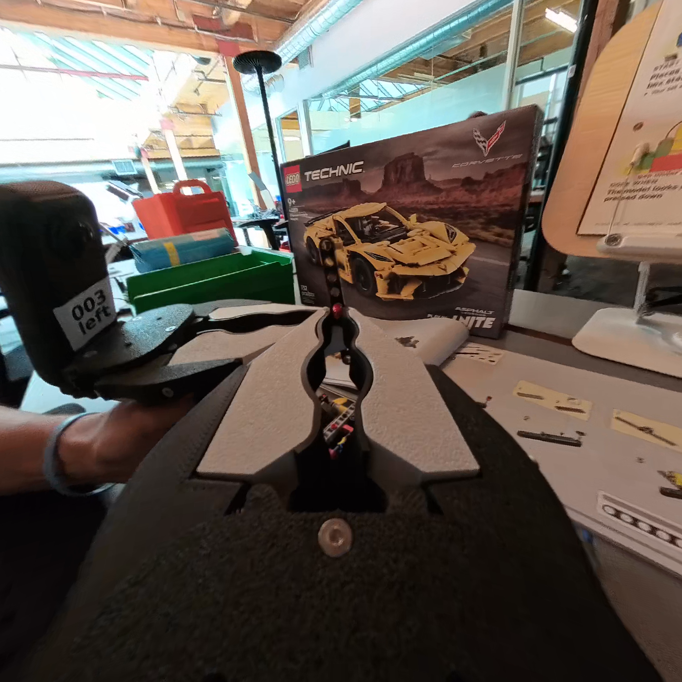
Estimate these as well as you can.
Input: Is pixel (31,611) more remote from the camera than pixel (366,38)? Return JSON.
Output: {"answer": false}
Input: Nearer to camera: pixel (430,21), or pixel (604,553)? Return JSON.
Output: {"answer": "pixel (604,553)"}
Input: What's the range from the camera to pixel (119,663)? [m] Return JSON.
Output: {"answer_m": 0.038}
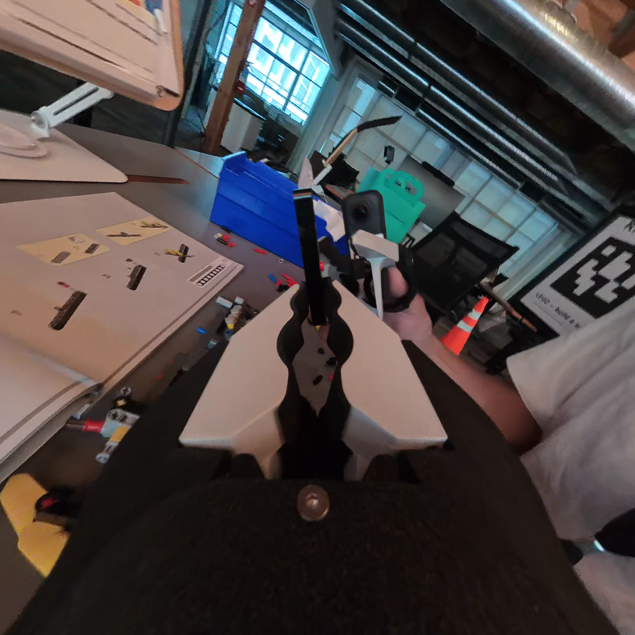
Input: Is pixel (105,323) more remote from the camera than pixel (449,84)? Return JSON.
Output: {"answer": false}
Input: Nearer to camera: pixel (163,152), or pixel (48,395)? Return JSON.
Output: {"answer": "pixel (48,395)"}
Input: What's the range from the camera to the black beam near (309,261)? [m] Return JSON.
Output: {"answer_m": 0.128}
